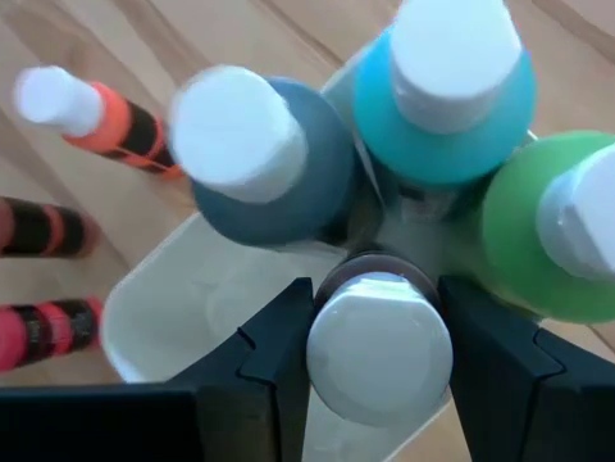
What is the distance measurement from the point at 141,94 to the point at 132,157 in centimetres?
8.1

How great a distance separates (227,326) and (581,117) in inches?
9.57

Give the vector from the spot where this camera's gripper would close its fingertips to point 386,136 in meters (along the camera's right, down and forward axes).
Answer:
(0.000, -0.042, 0.001)

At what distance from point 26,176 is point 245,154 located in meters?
0.287

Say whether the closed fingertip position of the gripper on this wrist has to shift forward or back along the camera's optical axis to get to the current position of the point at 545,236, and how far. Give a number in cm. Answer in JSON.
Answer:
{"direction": "back", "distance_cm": 1.8}

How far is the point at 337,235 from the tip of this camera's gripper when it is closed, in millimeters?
36

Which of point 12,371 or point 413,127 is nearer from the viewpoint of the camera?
point 413,127

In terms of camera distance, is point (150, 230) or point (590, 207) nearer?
point (590, 207)

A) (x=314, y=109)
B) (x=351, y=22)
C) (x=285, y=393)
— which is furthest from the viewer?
(x=351, y=22)

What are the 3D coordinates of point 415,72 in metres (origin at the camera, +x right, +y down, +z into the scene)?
(0.022, -0.033, 0.084)

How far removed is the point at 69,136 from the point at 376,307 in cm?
18.8

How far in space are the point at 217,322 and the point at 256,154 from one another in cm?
19.2

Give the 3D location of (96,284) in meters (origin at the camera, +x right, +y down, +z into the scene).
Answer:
(-0.139, 0.035, 0.289)

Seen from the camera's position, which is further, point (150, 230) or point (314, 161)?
point (150, 230)

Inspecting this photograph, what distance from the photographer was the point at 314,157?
11.2cm

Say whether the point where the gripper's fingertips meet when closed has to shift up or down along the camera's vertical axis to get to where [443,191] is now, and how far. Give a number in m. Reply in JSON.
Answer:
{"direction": "up", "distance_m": 0.029}

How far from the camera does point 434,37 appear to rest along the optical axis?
83mm

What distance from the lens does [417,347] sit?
0.079 m

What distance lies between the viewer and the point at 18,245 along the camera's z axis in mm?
240

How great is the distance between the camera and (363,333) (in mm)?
80

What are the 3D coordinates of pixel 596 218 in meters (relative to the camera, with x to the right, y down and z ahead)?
(0.054, -0.002, 0.073)

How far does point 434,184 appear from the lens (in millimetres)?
111

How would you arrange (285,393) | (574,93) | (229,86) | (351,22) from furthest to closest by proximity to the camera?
(351,22) → (574,93) → (229,86) → (285,393)

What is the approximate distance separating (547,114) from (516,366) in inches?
8.55

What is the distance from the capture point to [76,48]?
1.022 ft

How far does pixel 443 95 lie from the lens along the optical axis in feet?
0.270

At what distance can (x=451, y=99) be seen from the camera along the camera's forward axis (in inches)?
3.26
